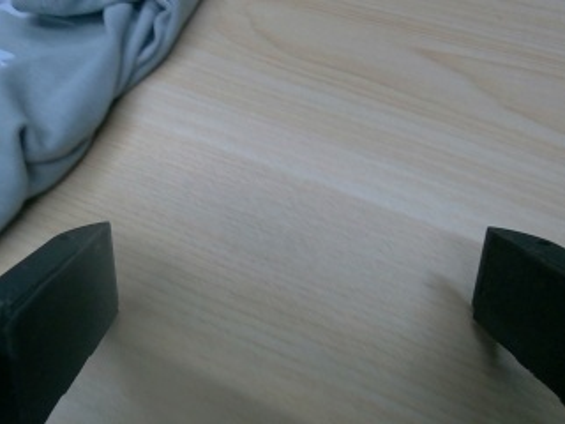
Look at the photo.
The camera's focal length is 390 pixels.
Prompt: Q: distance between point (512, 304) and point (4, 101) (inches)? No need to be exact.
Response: It's about 5 inches.

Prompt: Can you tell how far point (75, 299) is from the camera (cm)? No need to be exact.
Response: It's about 7 centimetres away.

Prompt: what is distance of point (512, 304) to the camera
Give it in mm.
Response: Somewhere near 76 millimetres.

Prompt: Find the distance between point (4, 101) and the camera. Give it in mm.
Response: 101 millimetres.

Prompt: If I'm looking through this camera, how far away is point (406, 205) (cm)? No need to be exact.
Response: Depth: 11 centimetres.

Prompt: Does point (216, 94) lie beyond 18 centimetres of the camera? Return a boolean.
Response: false

